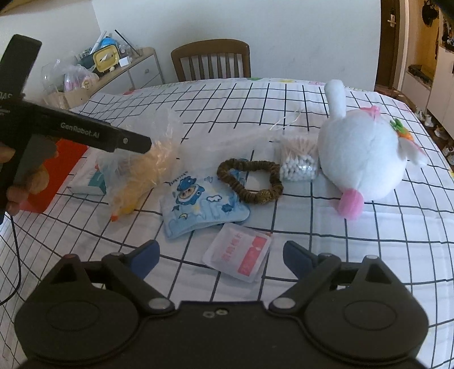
Edge to edge, how wide is the blue cartoon pouch? Answer: 8.4 centimeters.
What's the camera depth reading for the white plush toy? Answer: 16.1 centimeters.
